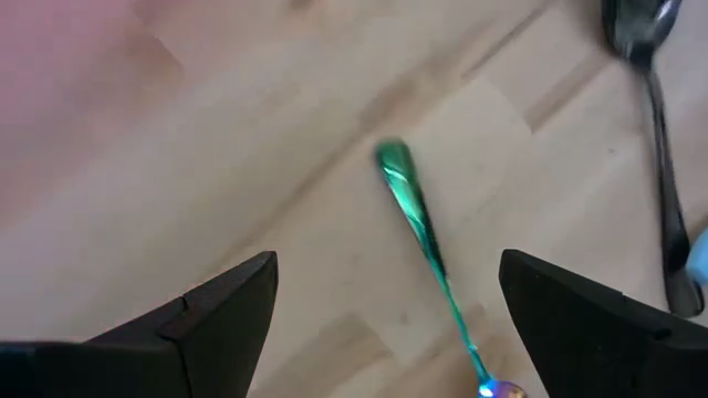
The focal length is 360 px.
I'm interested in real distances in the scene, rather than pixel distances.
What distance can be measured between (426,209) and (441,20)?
0.309 feet

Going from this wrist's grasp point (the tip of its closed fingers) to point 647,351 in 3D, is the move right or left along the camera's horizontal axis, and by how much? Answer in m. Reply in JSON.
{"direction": "right", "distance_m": 0.038}

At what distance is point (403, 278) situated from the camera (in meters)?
0.176

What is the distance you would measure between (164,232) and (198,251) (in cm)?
1.8

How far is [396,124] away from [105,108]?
13.6 cm

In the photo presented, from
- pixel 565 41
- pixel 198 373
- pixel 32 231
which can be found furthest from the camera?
pixel 565 41

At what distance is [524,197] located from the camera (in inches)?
7.15

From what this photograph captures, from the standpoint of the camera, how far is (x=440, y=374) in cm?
17.8

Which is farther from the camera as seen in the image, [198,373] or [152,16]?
[152,16]

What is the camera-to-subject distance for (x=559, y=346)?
0.081 metres

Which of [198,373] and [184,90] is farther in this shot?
[184,90]

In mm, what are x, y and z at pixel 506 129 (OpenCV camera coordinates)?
(75, -37, 180)

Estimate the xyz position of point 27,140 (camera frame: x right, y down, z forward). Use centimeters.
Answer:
(-15.0, -2.8, 16.1)

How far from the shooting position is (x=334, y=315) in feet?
0.569

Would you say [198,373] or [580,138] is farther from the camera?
[580,138]

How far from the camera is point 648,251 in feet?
0.616

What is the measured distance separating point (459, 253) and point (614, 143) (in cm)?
10.1

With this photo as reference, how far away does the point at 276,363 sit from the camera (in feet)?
0.562

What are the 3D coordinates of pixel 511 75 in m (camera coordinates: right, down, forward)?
(0.078, -0.064, 0.180)

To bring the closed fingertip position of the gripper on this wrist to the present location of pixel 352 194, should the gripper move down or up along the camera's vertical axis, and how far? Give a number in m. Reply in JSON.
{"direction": "up", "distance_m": 0.023}

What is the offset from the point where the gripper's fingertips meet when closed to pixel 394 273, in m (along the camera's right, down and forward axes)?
(0.008, 0.016, 0.066)

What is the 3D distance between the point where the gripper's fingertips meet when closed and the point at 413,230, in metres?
0.067

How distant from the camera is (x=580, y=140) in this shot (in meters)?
0.184

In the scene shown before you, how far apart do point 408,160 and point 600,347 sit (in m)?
0.117

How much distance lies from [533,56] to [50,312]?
0.263 meters

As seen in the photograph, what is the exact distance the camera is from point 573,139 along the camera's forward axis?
0.183m

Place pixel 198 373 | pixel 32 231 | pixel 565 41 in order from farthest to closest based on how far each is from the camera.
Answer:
1. pixel 565 41
2. pixel 32 231
3. pixel 198 373
